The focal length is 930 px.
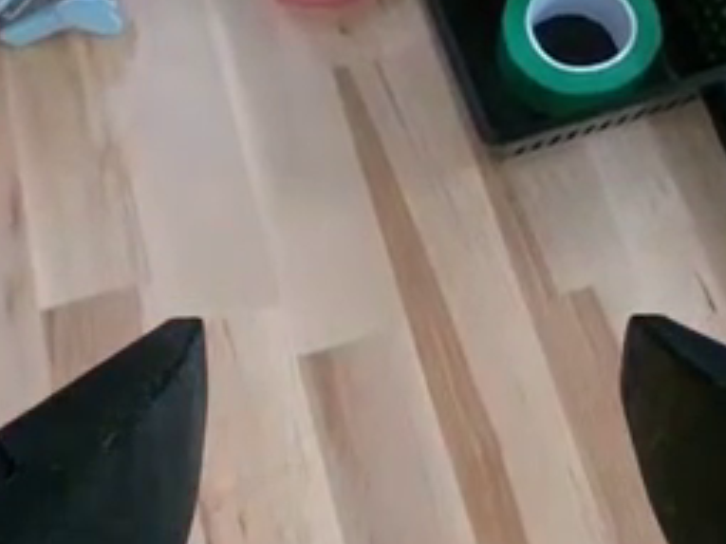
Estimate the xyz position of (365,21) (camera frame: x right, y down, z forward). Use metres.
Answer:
(0.001, -0.107, 0.386)

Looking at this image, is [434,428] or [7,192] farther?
[7,192]

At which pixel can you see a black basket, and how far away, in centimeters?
(710, 24), 34.7 centimeters

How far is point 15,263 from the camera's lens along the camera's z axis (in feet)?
1.174

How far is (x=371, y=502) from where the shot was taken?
13.01 inches

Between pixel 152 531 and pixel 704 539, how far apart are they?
0.052 m

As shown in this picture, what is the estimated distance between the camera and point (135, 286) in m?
0.354

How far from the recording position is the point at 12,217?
36.3cm

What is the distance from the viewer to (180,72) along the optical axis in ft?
1.251

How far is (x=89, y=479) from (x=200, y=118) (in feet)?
1.050

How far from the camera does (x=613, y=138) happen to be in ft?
1.208

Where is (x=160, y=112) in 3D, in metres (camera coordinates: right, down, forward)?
(-0.084, -0.066, 0.376)

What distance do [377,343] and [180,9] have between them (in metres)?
0.169

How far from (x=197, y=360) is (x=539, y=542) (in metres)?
0.254

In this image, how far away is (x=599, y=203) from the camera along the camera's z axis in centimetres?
36.0

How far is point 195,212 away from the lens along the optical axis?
36.3 centimetres

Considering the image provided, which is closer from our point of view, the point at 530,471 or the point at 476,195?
the point at 530,471
